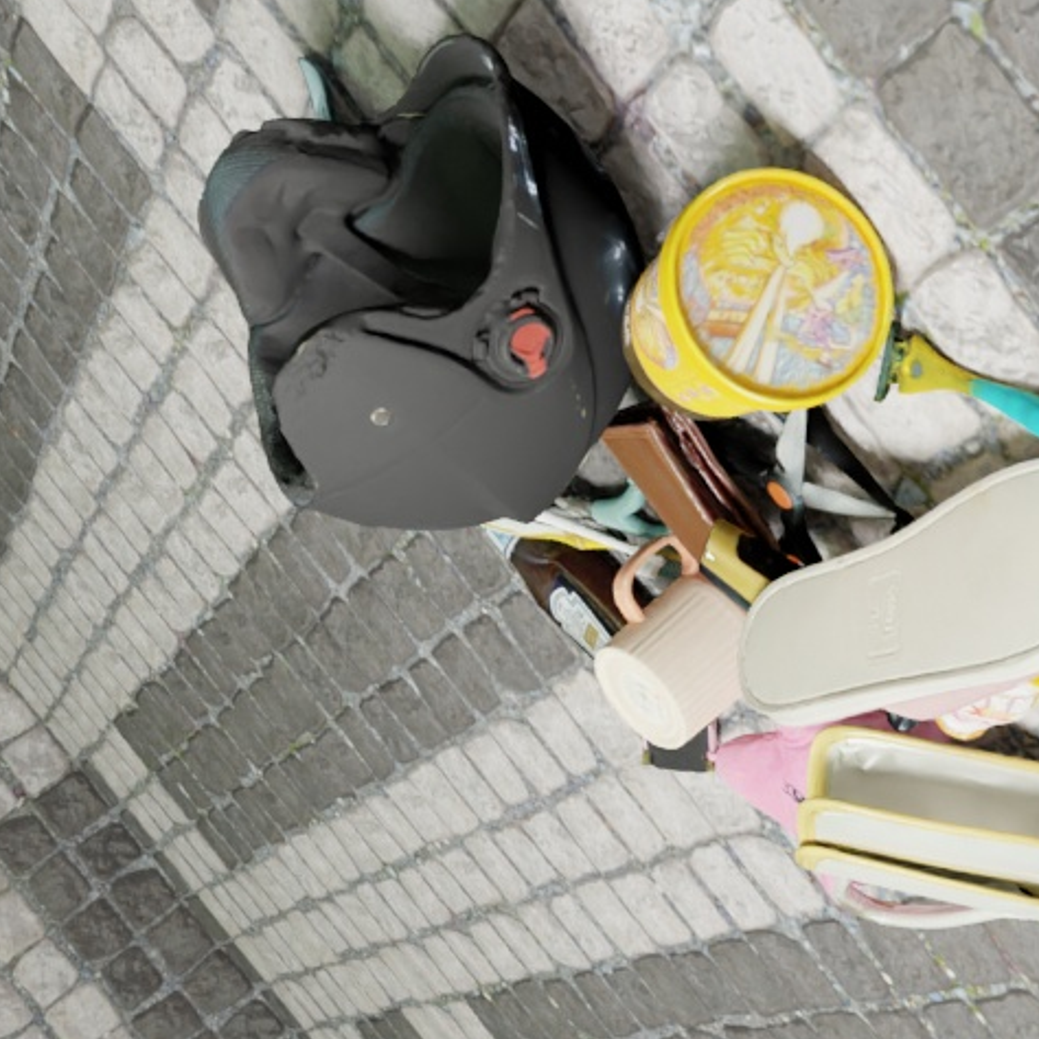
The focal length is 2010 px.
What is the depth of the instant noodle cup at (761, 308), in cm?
101.8
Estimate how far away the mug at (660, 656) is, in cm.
125.6
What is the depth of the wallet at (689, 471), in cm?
118.3
